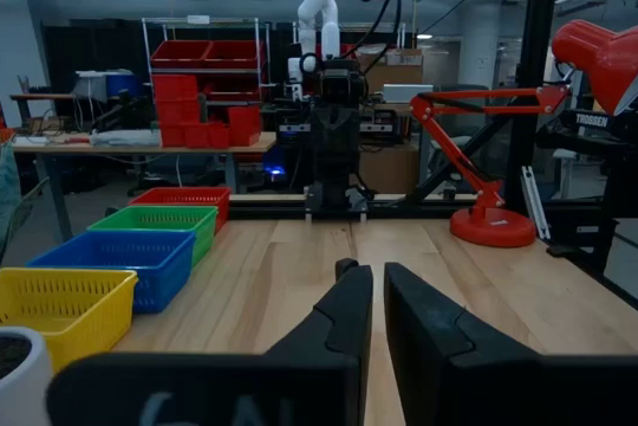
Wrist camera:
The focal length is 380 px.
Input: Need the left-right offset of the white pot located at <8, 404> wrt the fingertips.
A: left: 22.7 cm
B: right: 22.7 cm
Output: A
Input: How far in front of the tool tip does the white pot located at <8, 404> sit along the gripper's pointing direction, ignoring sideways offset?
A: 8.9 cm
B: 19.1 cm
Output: A
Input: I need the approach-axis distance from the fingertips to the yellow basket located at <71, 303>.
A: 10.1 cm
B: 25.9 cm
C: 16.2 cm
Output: B
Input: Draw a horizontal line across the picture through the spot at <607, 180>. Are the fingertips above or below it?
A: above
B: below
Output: B
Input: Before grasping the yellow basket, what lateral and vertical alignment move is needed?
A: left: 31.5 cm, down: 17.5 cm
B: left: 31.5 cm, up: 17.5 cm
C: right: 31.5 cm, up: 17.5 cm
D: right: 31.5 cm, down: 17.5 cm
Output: A
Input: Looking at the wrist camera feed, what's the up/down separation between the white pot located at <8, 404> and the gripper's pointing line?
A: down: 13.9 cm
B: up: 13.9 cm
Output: A
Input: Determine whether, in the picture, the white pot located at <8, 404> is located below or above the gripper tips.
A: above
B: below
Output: B
